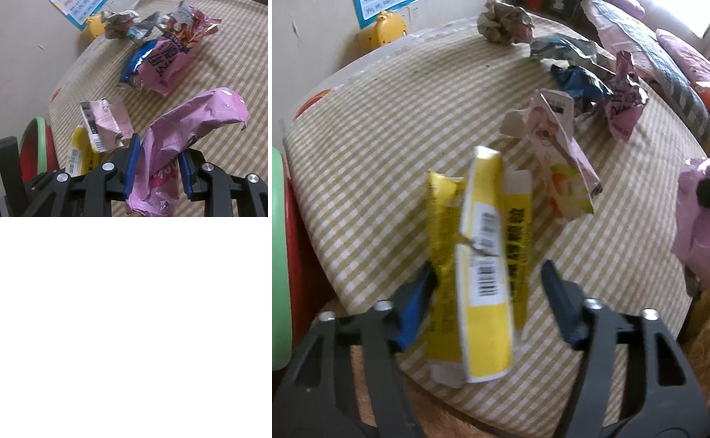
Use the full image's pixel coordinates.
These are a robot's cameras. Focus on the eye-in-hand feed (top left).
the pink snack bag near [170, 63] distance to camera: 20.1 cm
the surface at [51, 126] observed depth: 36.8 cm
nearer item, the blue bag near [135, 63] vs the crumpled pink plastic wrapper near [182, 124]: The crumpled pink plastic wrapper
the surface at [164, 182] depth (from camera): 9.6 cm
